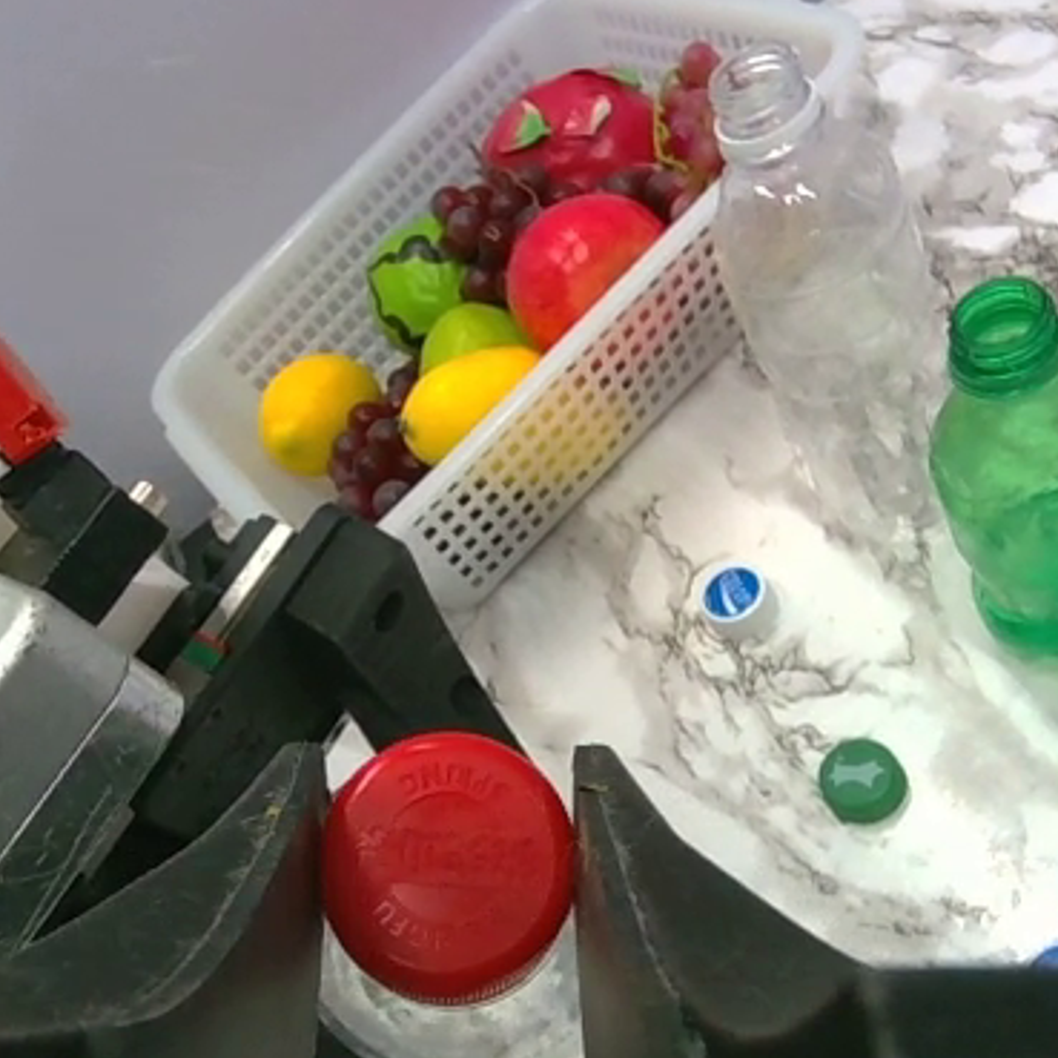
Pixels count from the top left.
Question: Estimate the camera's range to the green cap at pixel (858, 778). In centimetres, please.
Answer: 40.8 centimetres.

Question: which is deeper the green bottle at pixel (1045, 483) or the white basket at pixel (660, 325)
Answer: The white basket.

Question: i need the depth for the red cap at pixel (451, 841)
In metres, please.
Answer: 0.129 metres.

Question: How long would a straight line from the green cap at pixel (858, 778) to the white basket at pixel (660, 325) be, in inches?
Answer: 8.9 inches.

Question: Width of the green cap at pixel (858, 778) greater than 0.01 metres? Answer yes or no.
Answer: Yes.

